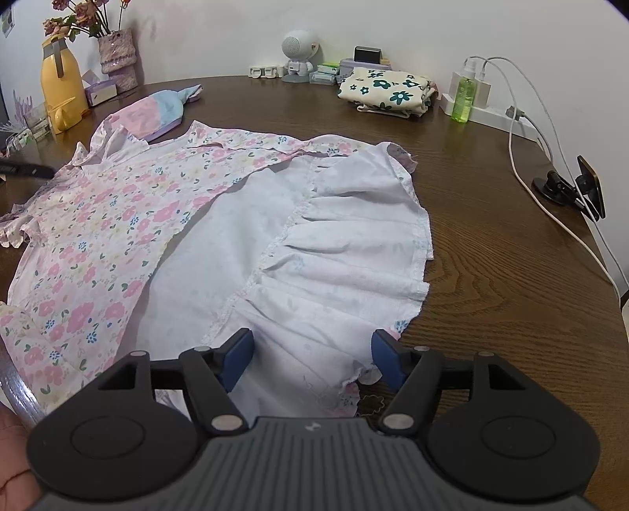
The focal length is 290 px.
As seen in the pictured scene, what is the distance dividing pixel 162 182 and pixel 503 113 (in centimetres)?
61.0

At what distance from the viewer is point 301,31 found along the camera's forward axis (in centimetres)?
50.6

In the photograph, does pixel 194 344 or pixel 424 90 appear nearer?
pixel 194 344

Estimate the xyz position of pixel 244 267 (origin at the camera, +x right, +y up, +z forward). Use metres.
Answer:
(-0.048, -0.001, 0.194)

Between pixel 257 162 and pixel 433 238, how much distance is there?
18.2 cm

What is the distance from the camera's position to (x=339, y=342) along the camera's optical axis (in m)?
0.14

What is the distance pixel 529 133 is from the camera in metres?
0.43

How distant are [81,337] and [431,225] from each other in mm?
291

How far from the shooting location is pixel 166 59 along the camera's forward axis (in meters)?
0.69

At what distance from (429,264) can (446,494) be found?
0.19m

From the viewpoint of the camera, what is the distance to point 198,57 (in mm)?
664

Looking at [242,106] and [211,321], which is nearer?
[211,321]

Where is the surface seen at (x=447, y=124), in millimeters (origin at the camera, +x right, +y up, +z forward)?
(226, 243, 425)

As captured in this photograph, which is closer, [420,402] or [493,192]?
[420,402]

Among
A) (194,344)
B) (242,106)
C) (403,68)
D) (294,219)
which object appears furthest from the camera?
(403,68)

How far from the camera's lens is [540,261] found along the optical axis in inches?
8.47

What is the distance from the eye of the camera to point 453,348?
0.16m

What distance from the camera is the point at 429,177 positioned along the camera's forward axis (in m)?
0.29

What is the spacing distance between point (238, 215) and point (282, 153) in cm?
9.7

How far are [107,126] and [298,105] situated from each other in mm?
334

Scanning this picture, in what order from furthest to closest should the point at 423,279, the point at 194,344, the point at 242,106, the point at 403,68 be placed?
the point at 403,68, the point at 242,106, the point at 423,279, the point at 194,344

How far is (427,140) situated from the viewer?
365 mm

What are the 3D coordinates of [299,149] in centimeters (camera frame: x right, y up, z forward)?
(-1.6, 12.1, 28.9)
